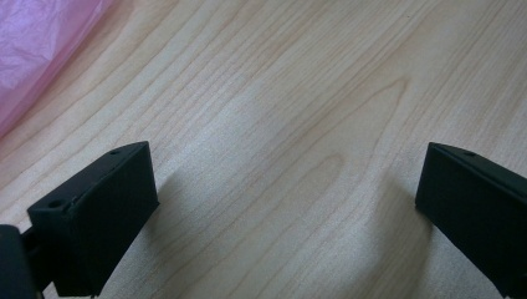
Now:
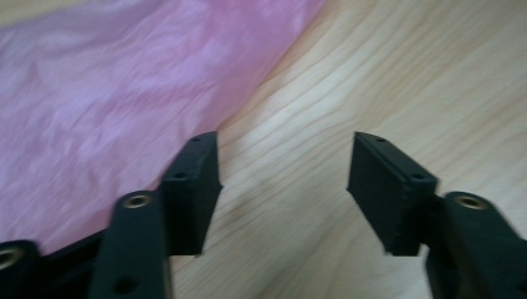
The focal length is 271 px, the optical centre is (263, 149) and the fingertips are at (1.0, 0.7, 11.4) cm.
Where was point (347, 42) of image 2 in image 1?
[134, 58]
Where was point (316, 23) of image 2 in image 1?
[100, 34]
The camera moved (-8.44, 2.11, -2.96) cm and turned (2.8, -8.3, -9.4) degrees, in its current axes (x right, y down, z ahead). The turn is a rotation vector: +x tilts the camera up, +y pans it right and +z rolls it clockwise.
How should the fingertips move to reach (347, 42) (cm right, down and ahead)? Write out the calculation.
In image 1: (134, 58)
Lens distortion: small
Without the rotation = (134, 58) rotated by (-2.8, 8.3, 9.4) degrees = (195, 61)
Disparity in x = 195 − 347 = -152 px
Pixels from centre = 195 − 263 = -68 px
Depth = (focal length × move right − pixels from centre × move ahead) ÷ disparity = (271 × (-8.44) − (-68) × (-2.96)) ÷ (-152) = (-2287.24 − 201.28) ÷ (-152) = -2488.52 ÷ (-152) = 16.4 cm
Right of the camera = (x − centre x) × depth ÷ focal length = (347 − 263) × 16.4 ÷ 271 = 5.1 cm
Down from the camera = (y − centre y) × depth ÷ focal length = (42 − 149) × 16.4 ÷ 271 = -6.5 cm
From the fingertips = (right, down, depth) − fingertips = (5.1, -6.5, 16.4) − (1.0, 0.7, 11.4) = (4.1, -7.2, 5.0) cm
Would closing now pinch that exact spot? no
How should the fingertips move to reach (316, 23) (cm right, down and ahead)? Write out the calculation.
In image 1: (100, 34)
Lens distortion: small
Without the rotation = (100, 34) rotated by (-2.8, 8.3, 9.4) degrees = (170, 37)
Disparity in x = 170 − 316 = -146 px
Pixels from centre = 170 − 263 = -93 px
Depth = (focal length × move right − pixels from centre × move ahead) ÷ disparity = (271 × (-8.44) − (-93) × (-2.96)) ÷ (-146) = (-2287.24 − 275.28) ÷ (-146) = -2562.52 ÷ (-146) = 17.6 cm
Right of the camera = (x − centre x) × depth ÷ focal length = (316 − 263) × 17.6 ÷ 271 = 3.4 cm
Down from the camera = (y − centre y) × depth ÷ focal length = (23 − 149) × 17.6 ÷ 271 = -8.2 cm
From the fingertips = (right, down, depth) − fingertips = (3.4, -8.2, 17.6) − (1.0, 0.7, 11.4) = (2.4, -8.9, 6.2) cm
Would closing now pinch that exact spot? no
